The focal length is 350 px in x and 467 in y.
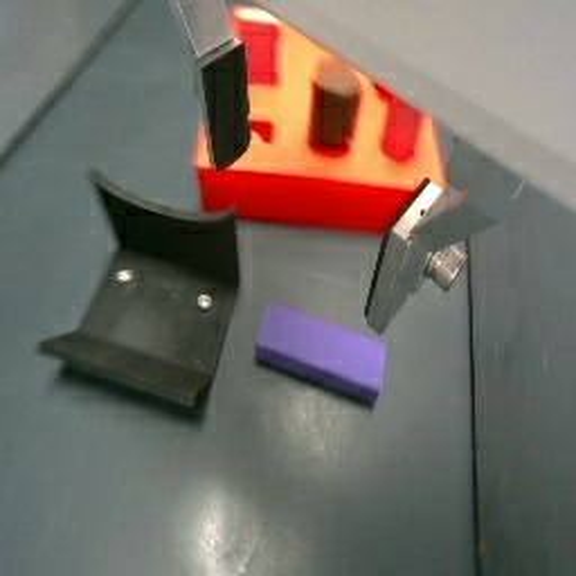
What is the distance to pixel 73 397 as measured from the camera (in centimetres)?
27.3

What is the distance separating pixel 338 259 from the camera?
34.0 centimetres

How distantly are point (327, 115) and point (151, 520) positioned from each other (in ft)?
0.90

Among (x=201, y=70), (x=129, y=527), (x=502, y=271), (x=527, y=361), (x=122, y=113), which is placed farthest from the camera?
(x=122, y=113)

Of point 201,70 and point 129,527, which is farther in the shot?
point 129,527

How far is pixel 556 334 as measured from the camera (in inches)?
9.91

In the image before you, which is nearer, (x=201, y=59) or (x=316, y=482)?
(x=201, y=59)

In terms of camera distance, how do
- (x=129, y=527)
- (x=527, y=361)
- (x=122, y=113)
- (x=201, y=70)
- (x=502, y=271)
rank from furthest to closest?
(x=122, y=113)
(x=502, y=271)
(x=527, y=361)
(x=129, y=527)
(x=201, y=70)

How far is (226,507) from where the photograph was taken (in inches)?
9.60

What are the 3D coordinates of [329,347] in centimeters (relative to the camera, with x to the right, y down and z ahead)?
(3.8, 3.5, 27.7)

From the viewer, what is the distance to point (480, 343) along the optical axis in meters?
0.29

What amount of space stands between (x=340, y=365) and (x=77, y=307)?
0.23 m

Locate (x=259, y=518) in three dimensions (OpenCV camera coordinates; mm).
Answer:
(-15, 120, 242)

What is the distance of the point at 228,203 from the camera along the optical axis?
34.5 centimetres

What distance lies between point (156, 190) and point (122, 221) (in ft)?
0.25

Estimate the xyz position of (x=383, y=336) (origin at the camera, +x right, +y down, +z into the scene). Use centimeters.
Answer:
(8.9, 3.2, 30.6)

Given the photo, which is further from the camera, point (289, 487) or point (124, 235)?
point (124, 235)

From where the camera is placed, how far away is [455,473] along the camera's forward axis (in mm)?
259

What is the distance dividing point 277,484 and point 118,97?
39.7cm

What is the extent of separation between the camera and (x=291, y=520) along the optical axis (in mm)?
242

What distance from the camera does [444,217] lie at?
98 millimetres

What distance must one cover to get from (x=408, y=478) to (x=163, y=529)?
0.576ft

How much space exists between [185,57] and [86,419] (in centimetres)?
38.2
